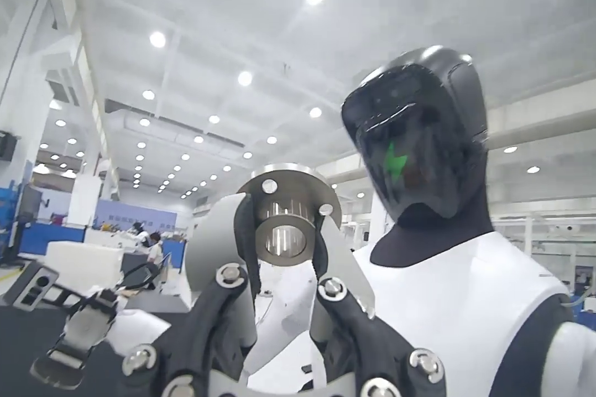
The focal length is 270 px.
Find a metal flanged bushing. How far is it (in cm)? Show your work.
Position in the image: (289, 196)
Edges: (278, 163), (308, 259)
Apparent size = √((308 - 278)² + (259 - 163)²) = 101 px
Actual size ≈ 5.1 cm
Distance from the camera = focal length × actual size / apparent size = 270 × 5.1 / 101 = 13.6 cm
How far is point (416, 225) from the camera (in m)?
0.380
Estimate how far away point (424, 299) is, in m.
0.286
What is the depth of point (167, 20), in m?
4.183
